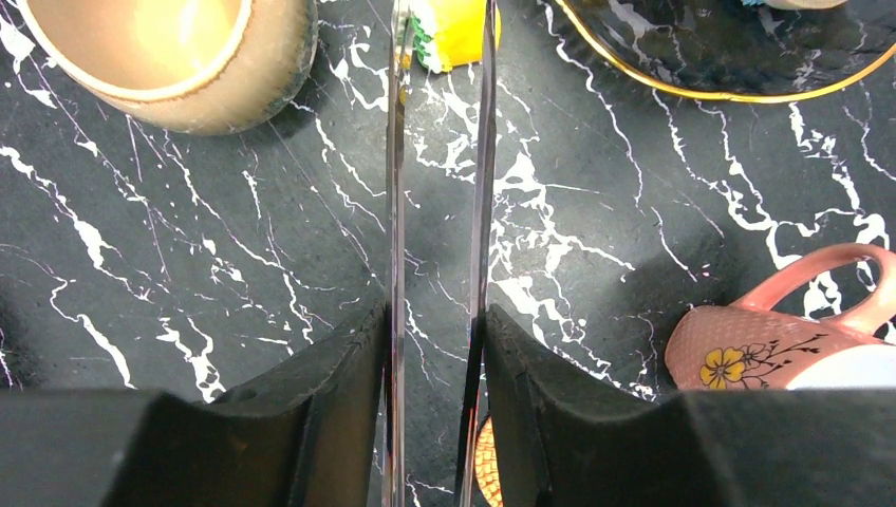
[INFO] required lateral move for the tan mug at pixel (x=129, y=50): left
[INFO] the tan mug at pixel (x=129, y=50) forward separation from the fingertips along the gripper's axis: 0.102 meters
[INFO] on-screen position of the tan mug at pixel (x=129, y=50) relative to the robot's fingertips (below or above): above
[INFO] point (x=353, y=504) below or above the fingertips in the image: below
